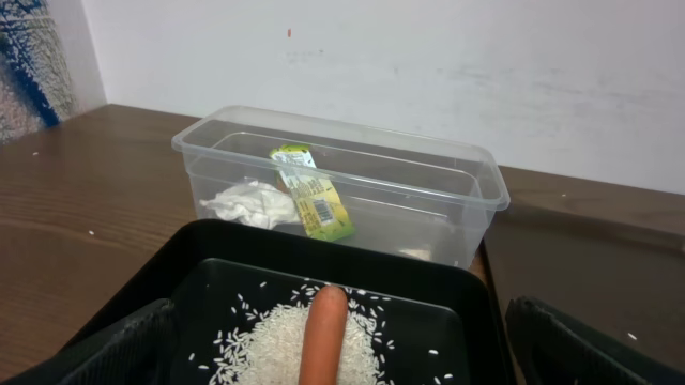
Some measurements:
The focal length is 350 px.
Compared with the jaws, the carrot stick @ (320, 337) is off to the left.
The carrot stick @ (320, 337) lies ahead of the gripper tips, along the gripper axis, by 10.2 centimeters.
Looking through the wrist camera, the vertical separation between the gripper's forward line and the carrot stick @ (320, 337) is 12.5 centimeters down.
